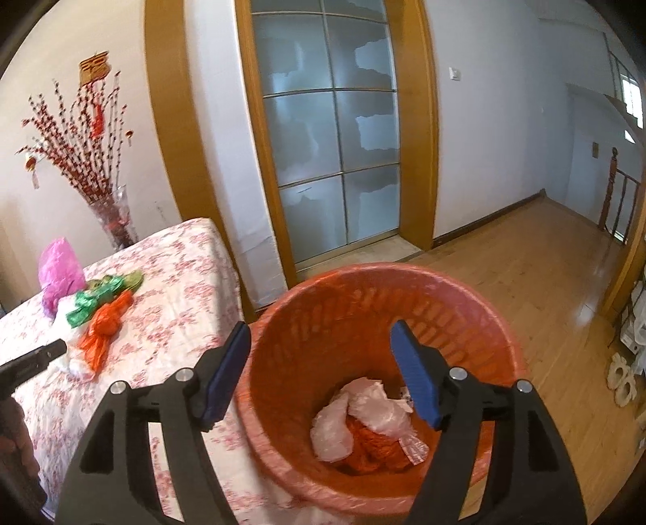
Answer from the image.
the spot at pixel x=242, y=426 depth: 0.16 m
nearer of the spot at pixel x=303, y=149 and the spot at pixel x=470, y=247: The spot at pixel x=303, y=149
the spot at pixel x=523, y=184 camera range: 1.98 m
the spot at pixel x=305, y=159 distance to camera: 1.29 m
